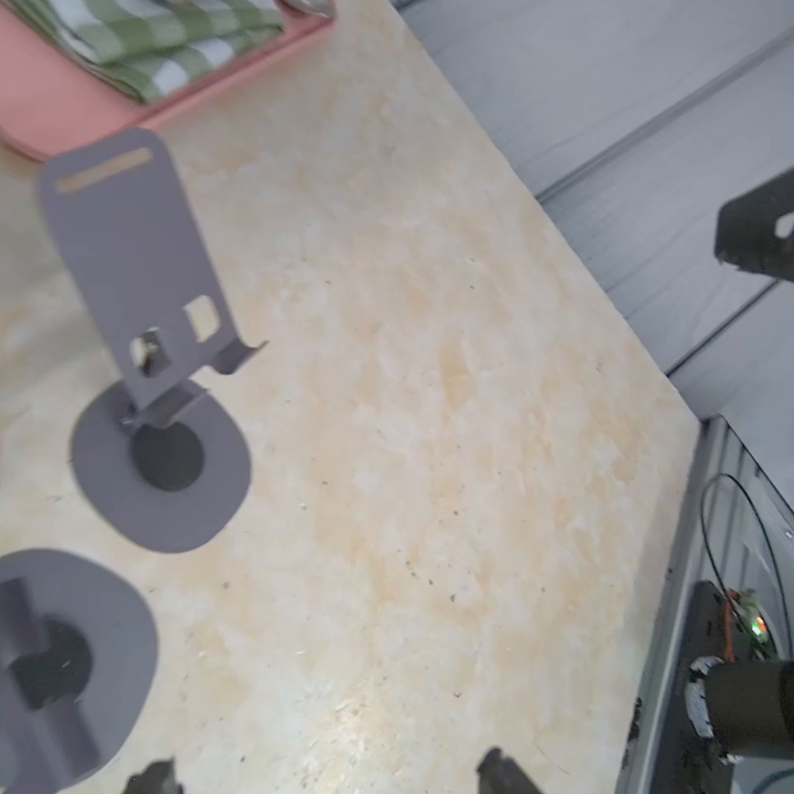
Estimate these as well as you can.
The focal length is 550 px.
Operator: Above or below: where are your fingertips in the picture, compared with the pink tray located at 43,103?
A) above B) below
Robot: B)
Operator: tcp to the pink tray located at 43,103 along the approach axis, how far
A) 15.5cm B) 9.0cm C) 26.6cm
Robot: C)
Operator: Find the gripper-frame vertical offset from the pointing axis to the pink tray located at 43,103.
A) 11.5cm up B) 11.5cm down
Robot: A)
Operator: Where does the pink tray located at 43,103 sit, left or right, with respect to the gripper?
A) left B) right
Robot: A)
